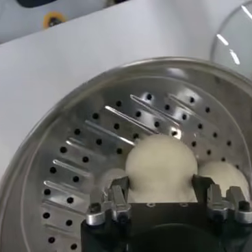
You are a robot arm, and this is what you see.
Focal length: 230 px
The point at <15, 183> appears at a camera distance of 198mm.
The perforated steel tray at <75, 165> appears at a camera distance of 243mm.
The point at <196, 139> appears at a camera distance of 271mm.
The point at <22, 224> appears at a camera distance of 220mm.
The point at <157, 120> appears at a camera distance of 260mm.
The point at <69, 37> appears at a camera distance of 378mm.
